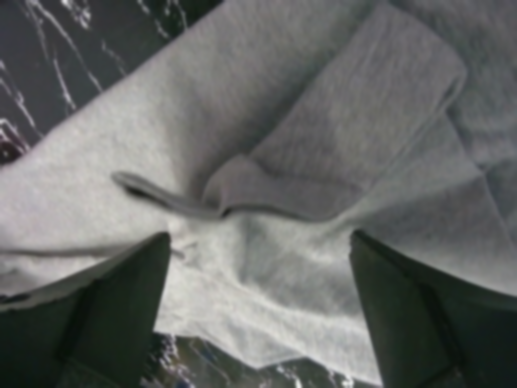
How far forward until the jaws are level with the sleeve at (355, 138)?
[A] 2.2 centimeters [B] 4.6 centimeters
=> A
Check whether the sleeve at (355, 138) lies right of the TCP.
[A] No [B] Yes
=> B
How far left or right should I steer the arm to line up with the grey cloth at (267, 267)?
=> 0.5 centimeters to the right
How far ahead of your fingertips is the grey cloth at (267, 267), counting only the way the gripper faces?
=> 0.9 centimeters
